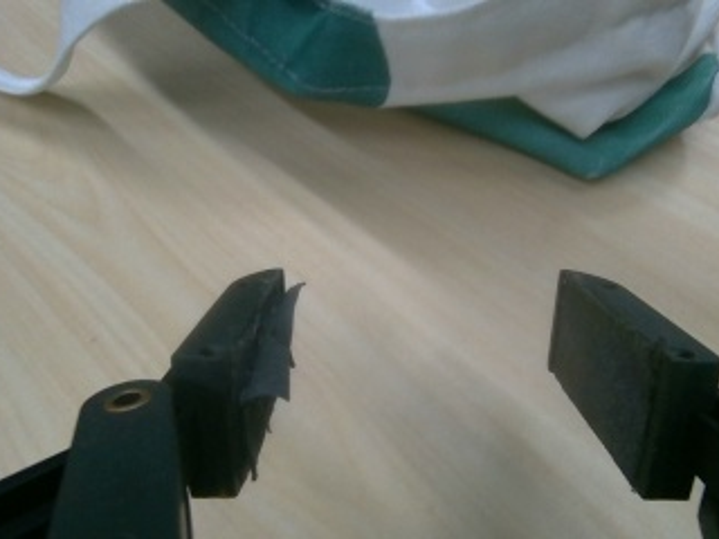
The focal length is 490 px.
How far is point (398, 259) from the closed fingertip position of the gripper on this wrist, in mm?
46

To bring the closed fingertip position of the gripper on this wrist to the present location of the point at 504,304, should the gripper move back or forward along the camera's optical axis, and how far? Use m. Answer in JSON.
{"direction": "forward", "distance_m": 0.034}

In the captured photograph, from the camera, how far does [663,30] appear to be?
13.7 centimetres

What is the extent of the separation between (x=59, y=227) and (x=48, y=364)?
0.053 metres

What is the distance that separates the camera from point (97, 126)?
202 mm

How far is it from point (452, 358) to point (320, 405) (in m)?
0.040

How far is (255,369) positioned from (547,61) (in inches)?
5.04

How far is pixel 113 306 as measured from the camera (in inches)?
6.21

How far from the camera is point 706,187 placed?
0.530ft

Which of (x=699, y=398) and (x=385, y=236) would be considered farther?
(x=385, y=236)

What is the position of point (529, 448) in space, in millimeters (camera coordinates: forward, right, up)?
(125, 44, -46)

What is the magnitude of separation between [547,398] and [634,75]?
10.1 cm

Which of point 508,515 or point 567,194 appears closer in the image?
point 508,515

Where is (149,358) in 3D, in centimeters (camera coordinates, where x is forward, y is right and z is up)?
(14.8, -6.3, -2.7)

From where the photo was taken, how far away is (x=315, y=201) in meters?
0.172

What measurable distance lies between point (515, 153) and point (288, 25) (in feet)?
0.295

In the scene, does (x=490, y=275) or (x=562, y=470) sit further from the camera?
(x=490, y=275)

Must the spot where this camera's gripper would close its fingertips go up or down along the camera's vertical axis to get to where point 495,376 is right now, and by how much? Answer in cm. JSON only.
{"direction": "down", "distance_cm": 2.3}

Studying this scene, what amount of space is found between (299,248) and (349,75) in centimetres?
5.9

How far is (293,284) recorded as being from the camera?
156mm

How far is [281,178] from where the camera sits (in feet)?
0.587

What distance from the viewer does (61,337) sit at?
0.154 m

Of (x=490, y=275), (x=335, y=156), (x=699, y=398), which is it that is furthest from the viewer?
(x=335, y=156)

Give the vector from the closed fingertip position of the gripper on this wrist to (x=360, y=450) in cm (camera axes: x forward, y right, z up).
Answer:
(1.6, -1.2, -4.1)

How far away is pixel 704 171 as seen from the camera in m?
0.165

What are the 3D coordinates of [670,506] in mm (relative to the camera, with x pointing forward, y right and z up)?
(115, 75, -57)

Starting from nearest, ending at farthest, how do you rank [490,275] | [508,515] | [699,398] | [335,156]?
[699,398]
[508,515]
[490,275]
[335,156]
